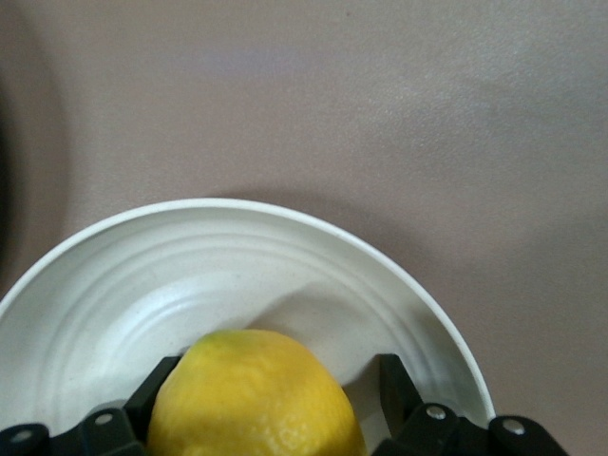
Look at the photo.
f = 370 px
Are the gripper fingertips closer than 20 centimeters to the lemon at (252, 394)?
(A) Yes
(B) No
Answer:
A
